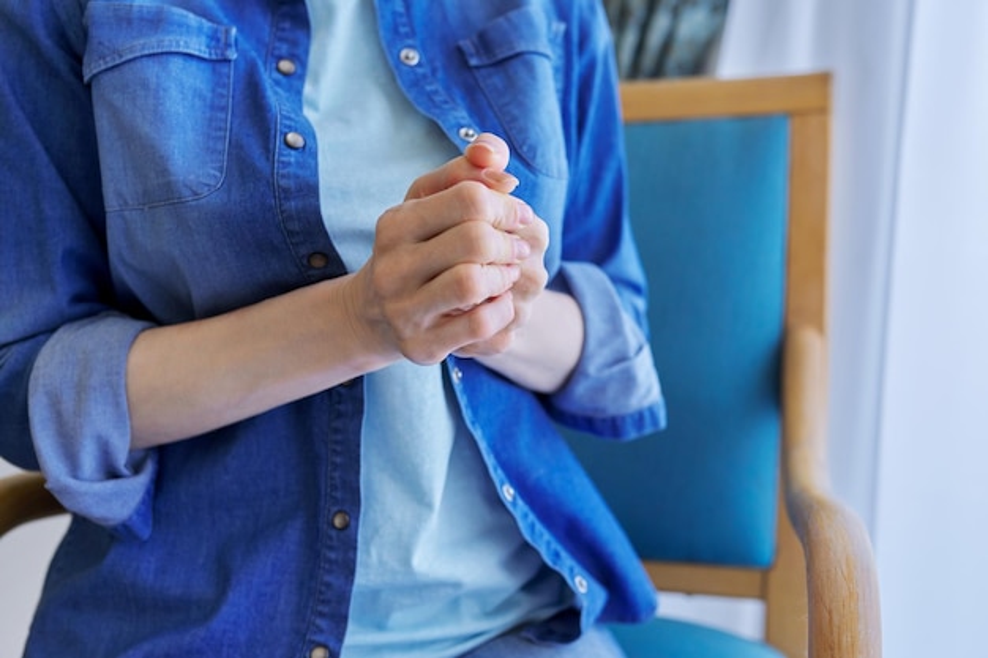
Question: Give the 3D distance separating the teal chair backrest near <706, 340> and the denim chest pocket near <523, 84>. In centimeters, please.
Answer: ~38.0 cm

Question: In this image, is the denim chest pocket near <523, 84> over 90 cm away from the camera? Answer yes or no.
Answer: yes

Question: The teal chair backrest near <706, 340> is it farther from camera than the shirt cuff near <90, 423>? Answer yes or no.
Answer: yes

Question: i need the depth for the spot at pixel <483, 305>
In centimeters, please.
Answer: ~97.1 cm

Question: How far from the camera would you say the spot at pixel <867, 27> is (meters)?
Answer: ~1.657 m

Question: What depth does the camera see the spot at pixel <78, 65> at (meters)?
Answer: ~1.101 m

